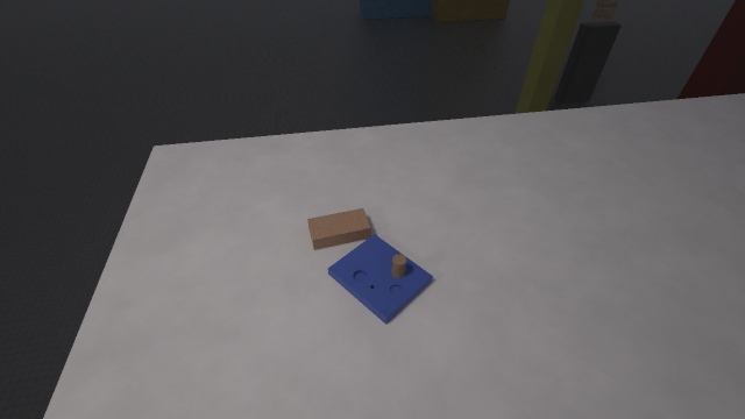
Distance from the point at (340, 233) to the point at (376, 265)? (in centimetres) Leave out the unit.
6.5
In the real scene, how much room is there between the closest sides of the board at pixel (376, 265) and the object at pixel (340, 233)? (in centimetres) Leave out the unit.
0.5
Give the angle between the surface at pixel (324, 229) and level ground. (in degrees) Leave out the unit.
1
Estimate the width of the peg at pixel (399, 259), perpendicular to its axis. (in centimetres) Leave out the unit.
1.6
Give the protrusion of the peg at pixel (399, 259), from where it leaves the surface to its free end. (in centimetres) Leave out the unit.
2.5
